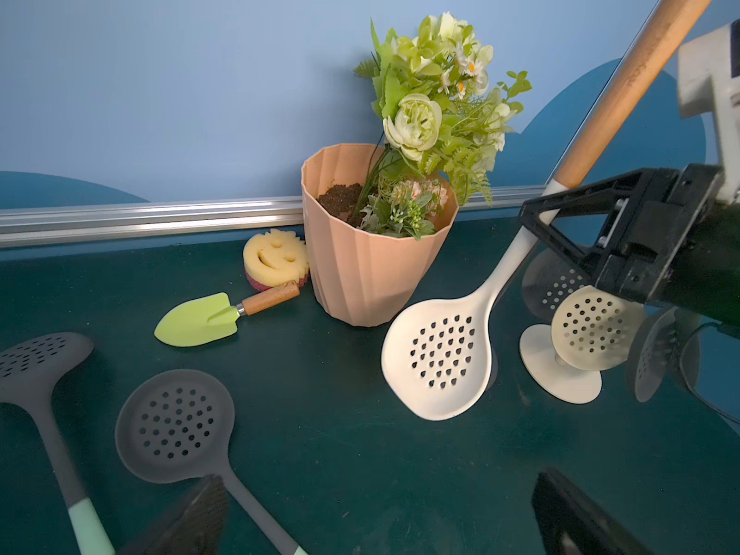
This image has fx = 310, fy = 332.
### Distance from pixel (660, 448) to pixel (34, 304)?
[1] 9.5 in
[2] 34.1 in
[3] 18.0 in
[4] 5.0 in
2

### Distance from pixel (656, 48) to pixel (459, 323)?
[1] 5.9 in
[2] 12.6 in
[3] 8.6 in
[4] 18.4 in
3

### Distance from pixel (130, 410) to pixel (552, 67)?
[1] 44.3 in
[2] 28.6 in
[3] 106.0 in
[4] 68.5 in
2

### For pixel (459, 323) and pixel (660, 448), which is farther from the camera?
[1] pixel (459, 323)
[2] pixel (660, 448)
2

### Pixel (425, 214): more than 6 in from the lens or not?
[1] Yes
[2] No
1

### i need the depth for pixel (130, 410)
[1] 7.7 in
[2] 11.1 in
2

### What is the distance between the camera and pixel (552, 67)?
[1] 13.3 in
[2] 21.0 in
2

